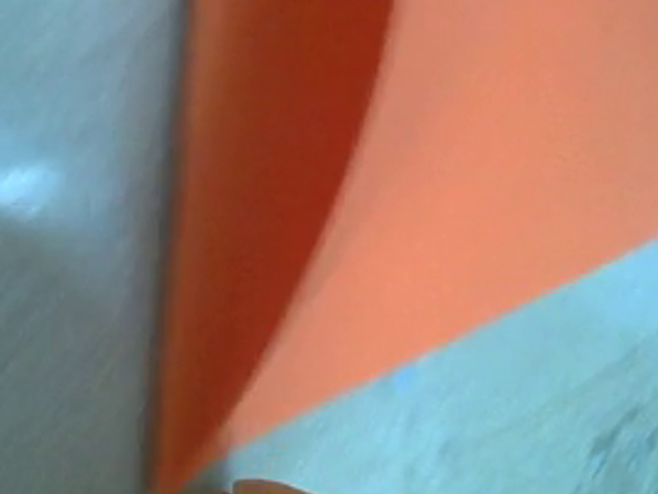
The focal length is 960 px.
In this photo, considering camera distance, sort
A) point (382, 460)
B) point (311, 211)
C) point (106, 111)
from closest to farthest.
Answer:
1. point (106, 111)
2. point (311, 211)
3. point (382, 460)

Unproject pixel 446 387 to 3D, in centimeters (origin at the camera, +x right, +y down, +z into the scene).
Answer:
(1.4, 1.7, 12.2)

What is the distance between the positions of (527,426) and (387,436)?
0.039 meters

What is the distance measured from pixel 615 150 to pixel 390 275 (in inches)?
1.82

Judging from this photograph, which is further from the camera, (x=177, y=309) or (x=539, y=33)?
(x=539, y=33)

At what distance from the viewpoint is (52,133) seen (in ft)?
0.203

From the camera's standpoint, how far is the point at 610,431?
177 mm

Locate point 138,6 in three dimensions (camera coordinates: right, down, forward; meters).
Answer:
(-0.013, -0.016, 0.063)

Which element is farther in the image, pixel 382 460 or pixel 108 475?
pixel 382 460

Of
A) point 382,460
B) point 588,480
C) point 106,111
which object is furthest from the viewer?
point 588,480

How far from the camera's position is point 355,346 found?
0.334 ft

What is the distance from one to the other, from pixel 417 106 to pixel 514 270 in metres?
0.038

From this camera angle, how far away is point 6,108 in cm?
5.9

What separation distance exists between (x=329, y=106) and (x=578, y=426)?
0.331ft

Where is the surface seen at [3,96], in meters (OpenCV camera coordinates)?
(-0.021, -0.009, 0.058)

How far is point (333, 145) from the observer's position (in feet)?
0.274

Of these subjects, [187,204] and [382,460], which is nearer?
[187,204]

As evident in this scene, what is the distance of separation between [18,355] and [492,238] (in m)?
0.064

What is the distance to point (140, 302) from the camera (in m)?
0.075

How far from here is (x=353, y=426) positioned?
10.8 cm

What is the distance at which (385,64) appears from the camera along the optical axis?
8.5cm

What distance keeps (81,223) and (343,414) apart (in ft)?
0.156

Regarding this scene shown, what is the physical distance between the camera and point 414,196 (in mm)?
99
